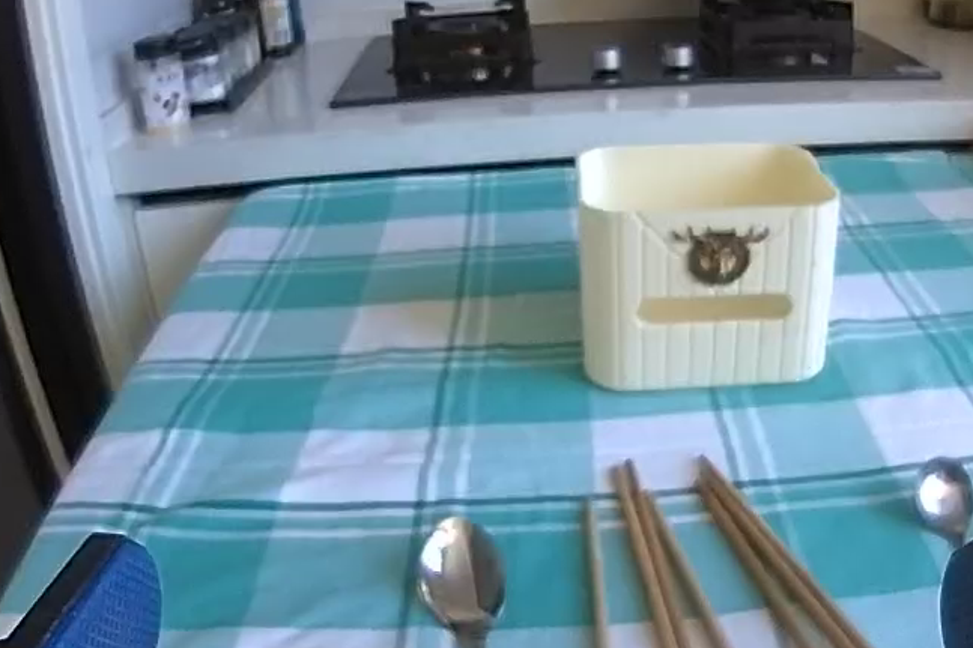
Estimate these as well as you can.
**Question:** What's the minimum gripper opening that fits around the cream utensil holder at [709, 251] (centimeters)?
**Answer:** The cream utensil holder at [709, 251]: about 15.9 cm.

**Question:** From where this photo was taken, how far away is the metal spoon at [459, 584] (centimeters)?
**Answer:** It's roughly 42.7 cm from the lens.

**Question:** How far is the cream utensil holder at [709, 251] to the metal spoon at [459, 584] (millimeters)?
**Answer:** Close to 250 mm.

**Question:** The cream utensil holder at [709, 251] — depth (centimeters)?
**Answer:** 55.5 cm or so.

